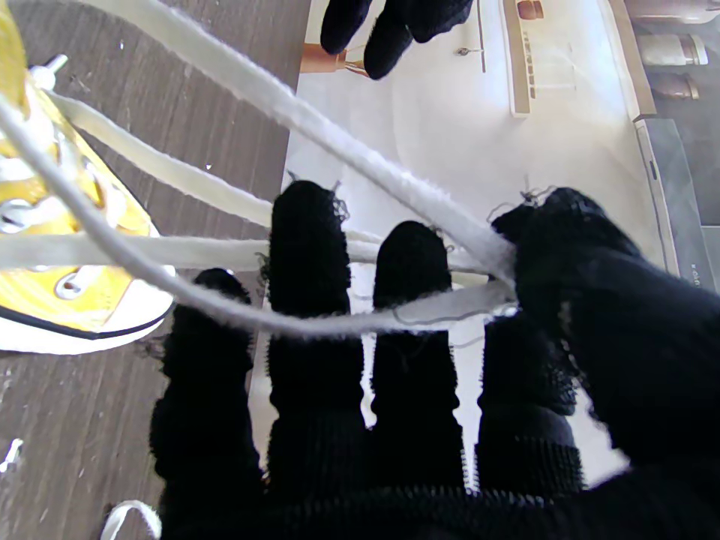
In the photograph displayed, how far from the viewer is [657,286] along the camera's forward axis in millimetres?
54

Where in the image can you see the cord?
(364, 162)

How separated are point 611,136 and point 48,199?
731 mm

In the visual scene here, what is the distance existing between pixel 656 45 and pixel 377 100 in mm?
488

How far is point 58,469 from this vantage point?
21.6 centimetres

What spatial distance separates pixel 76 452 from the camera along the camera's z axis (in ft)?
0.749

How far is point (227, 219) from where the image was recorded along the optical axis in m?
0.441

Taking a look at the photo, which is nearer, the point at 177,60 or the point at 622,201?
the point at 177,60

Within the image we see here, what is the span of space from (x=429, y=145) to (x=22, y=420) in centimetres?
57.6

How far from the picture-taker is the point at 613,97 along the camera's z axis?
65.6 cm

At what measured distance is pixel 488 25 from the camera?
71.0cm

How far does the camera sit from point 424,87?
0.664 meters

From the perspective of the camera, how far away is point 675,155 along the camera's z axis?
618 mm

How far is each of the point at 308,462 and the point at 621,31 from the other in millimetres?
885

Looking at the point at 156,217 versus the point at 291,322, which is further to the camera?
the point at 156,217

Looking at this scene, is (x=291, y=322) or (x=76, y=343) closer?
(x=291, y=322)

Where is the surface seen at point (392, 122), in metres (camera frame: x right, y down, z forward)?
(0.052, -0.231, 0.645)

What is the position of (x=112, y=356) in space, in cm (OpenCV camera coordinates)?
(-15.2, 5.4, 25.7)
